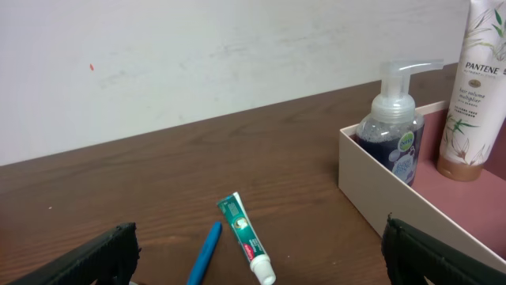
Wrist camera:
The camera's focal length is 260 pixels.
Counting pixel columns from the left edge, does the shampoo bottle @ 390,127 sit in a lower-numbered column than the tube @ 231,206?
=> no
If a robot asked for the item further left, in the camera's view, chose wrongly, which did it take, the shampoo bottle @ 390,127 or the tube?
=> the shampoo bottle
